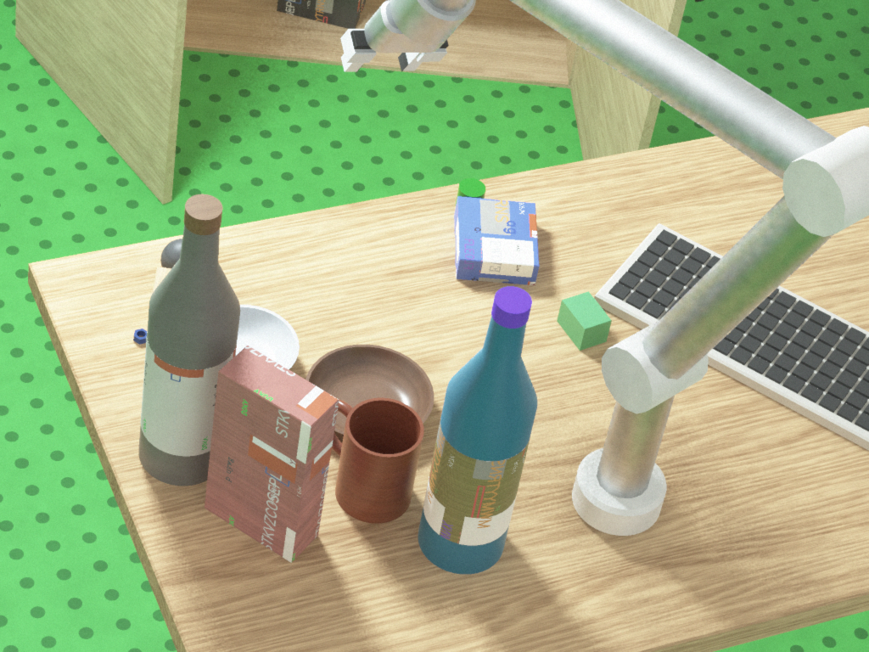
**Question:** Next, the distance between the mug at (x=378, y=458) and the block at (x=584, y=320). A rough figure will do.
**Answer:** About 0.3 m.

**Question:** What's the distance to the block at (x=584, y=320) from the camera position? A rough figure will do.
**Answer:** About 2.4 m.

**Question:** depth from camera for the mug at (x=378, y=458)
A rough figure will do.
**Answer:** About 2.2 m.

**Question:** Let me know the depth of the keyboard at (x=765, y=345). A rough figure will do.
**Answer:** About 2.4 m.

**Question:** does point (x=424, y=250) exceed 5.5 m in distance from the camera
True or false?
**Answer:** False.

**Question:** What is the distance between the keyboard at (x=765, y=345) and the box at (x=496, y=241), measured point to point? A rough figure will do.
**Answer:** About 0.3 m.

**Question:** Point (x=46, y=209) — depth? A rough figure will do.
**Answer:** About 3.5 m.

